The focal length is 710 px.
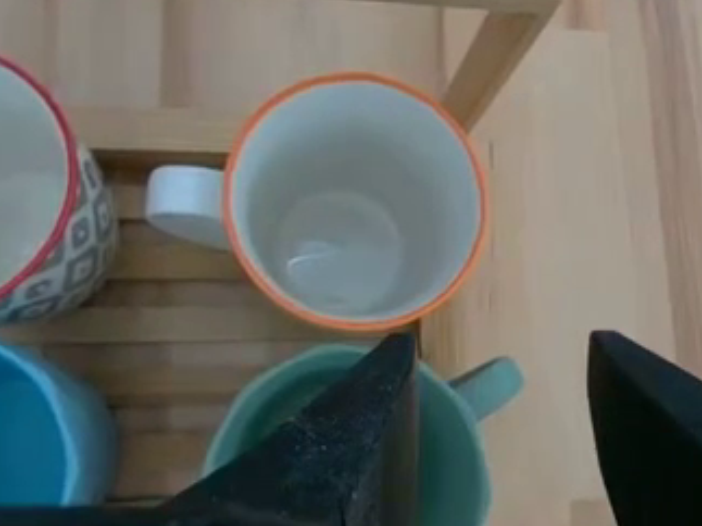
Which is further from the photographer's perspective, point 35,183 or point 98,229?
point 35,183

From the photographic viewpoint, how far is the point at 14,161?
11.89 inches

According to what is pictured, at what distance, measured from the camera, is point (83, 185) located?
9.08 inches

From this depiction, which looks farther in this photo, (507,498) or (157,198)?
(507,498)

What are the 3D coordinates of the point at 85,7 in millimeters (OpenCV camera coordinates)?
(-123, -121, 347)

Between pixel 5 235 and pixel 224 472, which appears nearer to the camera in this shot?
pixel 224 472

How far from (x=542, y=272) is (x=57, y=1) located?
0.868ft

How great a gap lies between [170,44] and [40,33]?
0.188 ft

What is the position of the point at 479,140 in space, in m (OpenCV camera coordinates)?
(0.066, -0.063, 0.355)

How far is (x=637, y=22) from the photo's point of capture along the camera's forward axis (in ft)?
1.226

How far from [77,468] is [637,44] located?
0.335 meters

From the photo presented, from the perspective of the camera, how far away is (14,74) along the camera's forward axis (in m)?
0.227

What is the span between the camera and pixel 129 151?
0.312 metres

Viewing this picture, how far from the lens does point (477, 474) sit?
228 mm

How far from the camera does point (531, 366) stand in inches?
13.27

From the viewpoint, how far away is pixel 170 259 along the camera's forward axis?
0.329m

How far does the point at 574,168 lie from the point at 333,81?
172 mm

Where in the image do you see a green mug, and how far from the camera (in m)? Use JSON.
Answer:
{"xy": [450, 481], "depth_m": 0.248}
